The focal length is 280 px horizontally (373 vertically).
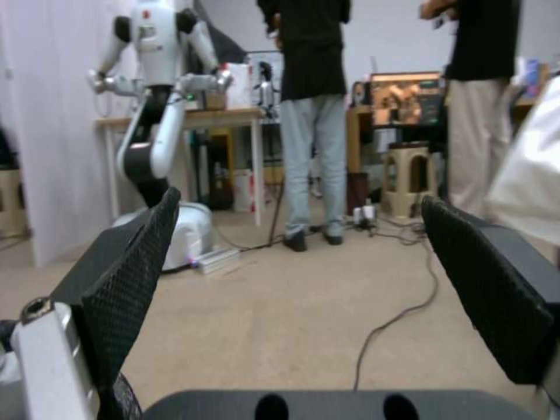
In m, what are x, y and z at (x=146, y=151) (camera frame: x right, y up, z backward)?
(-0.653, 0.215, -1.365)

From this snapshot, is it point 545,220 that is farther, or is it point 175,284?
point 175,284

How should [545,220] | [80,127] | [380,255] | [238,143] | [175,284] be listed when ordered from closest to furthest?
[545,220]
[175,284]
[380,255]
[80,127]
[238,143]

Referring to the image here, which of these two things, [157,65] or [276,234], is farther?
[276,234]

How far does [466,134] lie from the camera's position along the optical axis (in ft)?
5.009

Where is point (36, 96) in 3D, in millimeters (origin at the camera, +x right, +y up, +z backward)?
(-1489, 520, -1707)

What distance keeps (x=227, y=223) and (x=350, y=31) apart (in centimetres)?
338.2

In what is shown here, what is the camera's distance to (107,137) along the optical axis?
2.154 metres

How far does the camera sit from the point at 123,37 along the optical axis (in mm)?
1616

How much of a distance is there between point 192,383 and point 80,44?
86.80 inches

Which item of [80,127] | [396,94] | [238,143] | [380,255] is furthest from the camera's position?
[238,143]

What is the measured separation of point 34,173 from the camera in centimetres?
165.8

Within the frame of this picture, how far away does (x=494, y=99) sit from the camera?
4.902 ft

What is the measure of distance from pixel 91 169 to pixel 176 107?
1.026m

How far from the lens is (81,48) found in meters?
2.092

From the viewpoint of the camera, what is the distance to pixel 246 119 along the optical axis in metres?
2.237

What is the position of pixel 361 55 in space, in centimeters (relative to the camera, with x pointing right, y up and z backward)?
(127.3, 184.4, -449.2)

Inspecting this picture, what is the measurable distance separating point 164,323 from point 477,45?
179.1 cm

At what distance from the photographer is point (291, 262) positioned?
4.960 ft

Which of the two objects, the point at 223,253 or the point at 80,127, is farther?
the point at 80,127

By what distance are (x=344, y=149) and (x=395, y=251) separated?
1.729ft

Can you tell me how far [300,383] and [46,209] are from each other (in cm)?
181.7

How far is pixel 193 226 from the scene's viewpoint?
4.911 ft
